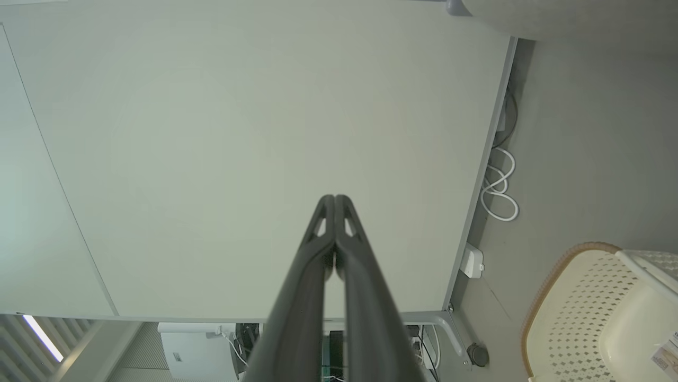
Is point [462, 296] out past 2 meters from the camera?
no

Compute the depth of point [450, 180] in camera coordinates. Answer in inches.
Depth: 28.0 inches.

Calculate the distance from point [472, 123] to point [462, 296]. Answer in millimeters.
643 millimeters or so.

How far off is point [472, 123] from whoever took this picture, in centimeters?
Looks like 64.8 centimeters.

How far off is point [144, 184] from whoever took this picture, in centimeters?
Looks like 68.3 centimeters.

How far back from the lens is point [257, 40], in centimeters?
55.4 centimeters, roughly.

